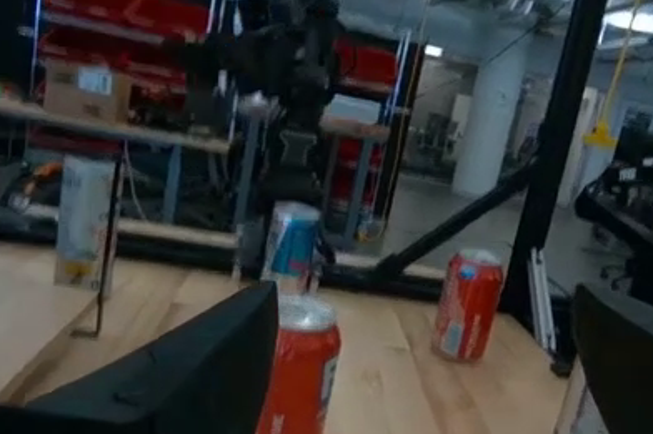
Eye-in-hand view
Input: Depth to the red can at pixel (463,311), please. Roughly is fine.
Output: 61 cm
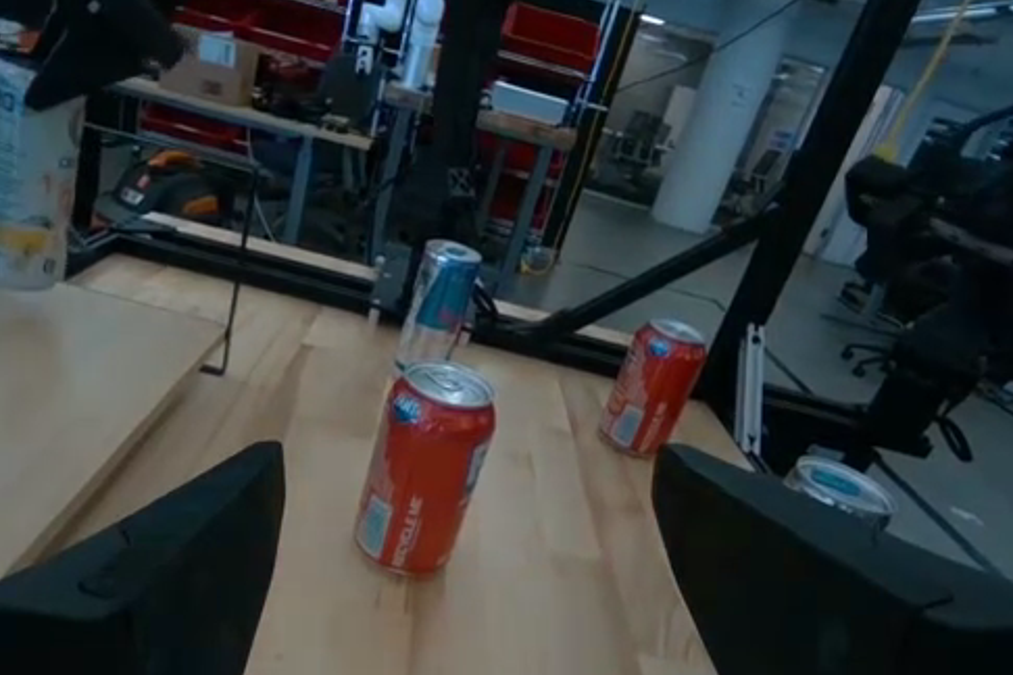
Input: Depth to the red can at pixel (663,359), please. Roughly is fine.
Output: 59 cm
